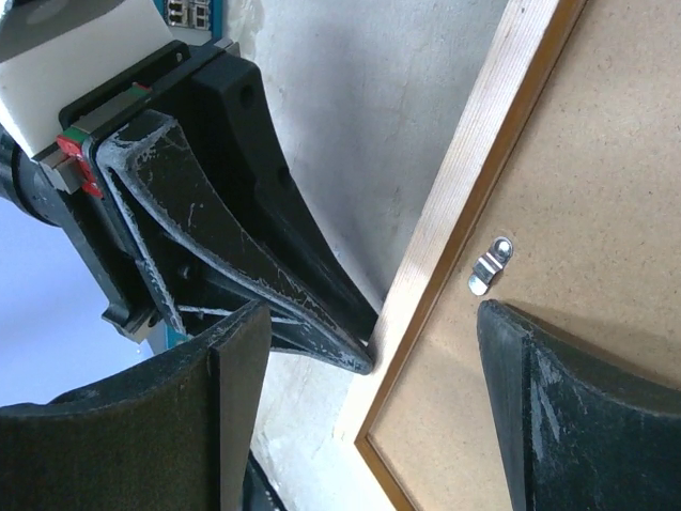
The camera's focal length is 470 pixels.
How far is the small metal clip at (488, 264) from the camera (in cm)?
16.2
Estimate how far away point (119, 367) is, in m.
0.70
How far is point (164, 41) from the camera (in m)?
0.15
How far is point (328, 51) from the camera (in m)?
0.22
